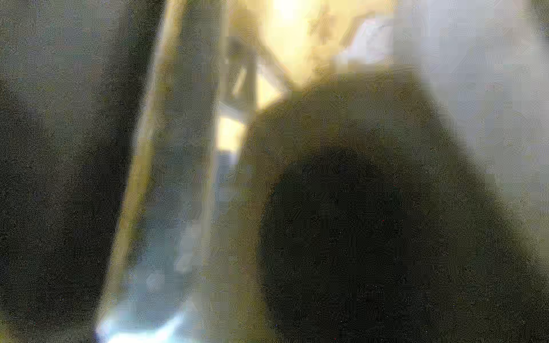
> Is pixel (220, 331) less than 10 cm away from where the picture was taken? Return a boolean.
True
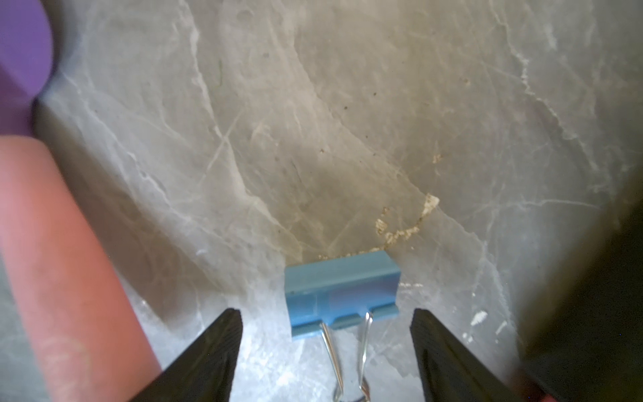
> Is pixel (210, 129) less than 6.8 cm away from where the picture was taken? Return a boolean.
False
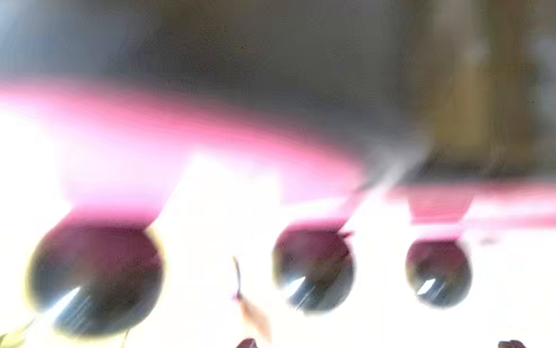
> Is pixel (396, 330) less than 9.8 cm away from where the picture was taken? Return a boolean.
False
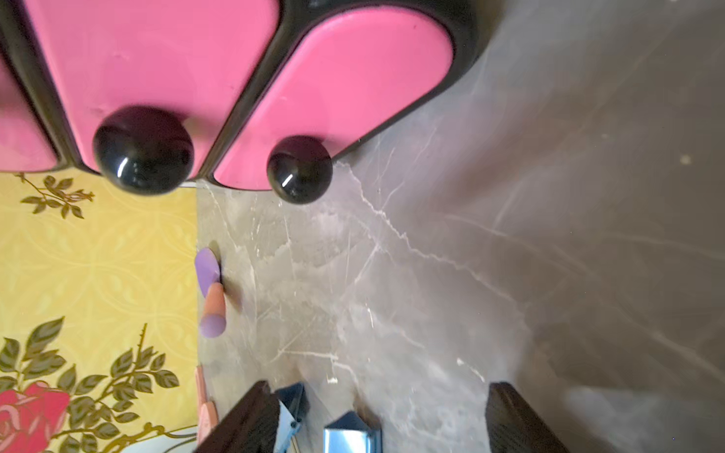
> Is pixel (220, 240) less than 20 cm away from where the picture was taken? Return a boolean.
False
